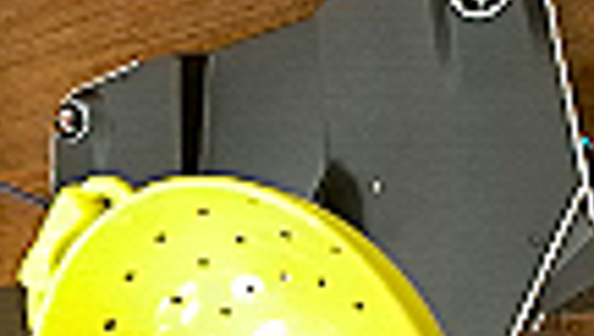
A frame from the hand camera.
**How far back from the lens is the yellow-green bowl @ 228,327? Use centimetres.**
15.6

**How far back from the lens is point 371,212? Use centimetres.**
46.0

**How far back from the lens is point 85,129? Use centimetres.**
70.5

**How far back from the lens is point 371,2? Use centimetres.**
50.2

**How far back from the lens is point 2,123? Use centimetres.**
108.9

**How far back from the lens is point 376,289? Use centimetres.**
13.0

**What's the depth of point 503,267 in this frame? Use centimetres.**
38.9

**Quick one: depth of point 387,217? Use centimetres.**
45.1

